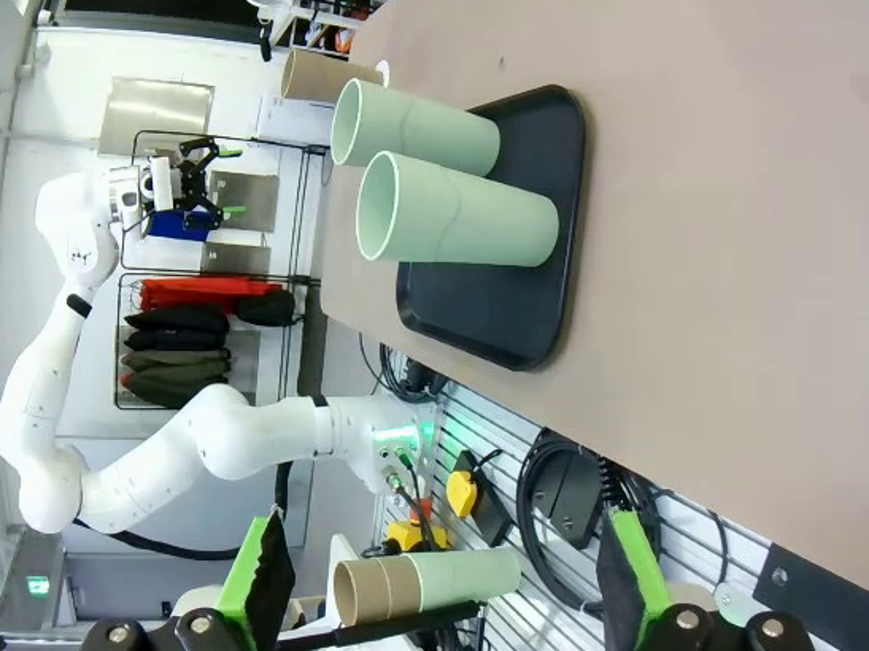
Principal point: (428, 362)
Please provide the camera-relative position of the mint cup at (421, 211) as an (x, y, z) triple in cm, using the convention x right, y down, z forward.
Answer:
[-0.7, -11.2, 41.4]
